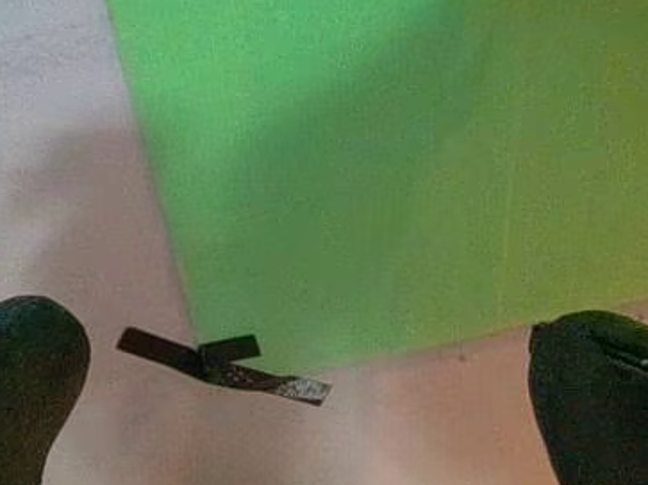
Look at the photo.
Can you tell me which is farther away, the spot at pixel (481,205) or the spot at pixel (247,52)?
The spot at pixel (481,205), by depth.
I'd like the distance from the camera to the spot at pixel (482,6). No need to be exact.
The camera is 31 centimetres from the spot at pixel (482,6).
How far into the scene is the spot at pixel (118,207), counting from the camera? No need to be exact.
It's roughly 32 centimetres from the lens.
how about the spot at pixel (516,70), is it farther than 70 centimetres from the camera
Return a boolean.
false
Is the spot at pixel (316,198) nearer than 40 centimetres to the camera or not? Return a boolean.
true
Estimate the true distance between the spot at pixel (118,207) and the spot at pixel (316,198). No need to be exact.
Around 9 centimetres, point to point.
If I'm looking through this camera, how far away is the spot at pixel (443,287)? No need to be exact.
It's about 38 centimetres away.
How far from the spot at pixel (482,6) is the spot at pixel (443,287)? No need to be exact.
My estimate is 14 centimetres.
